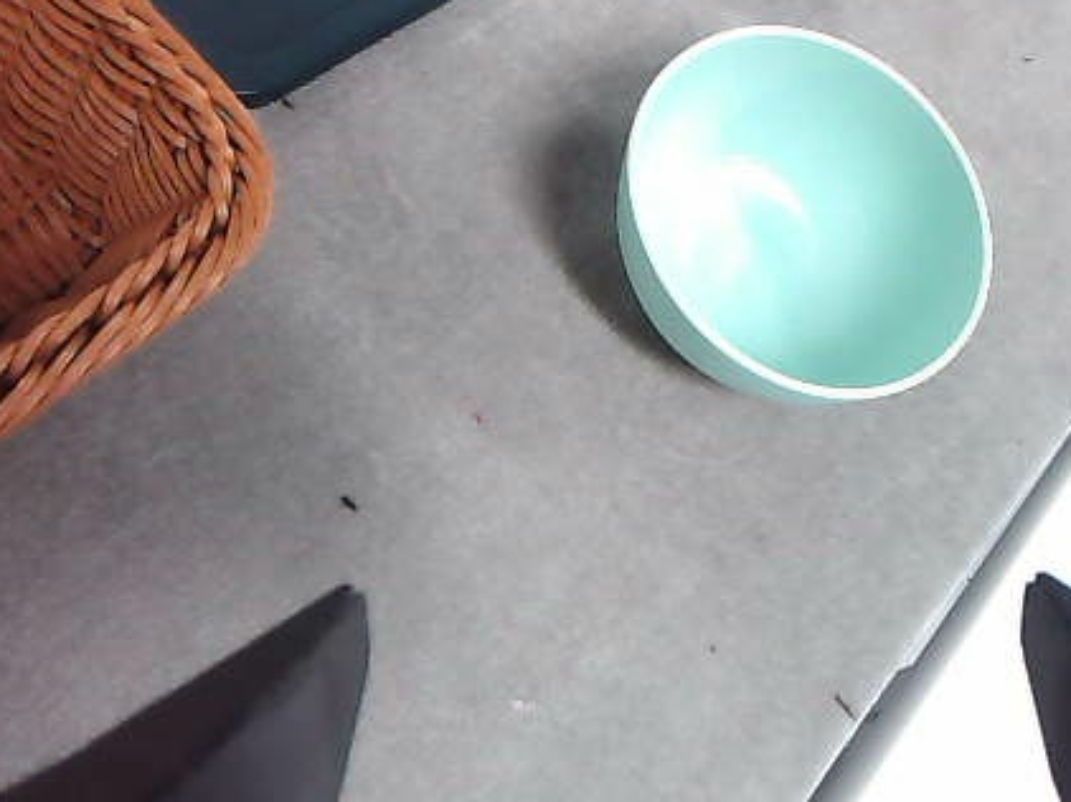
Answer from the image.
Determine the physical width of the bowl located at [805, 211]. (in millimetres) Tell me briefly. For the bowl located at [805, 211], the width is 118 mm.
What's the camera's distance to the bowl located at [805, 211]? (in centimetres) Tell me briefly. The z-distance from the camera to the bowl located at [805, 211] is 40.0 cm.
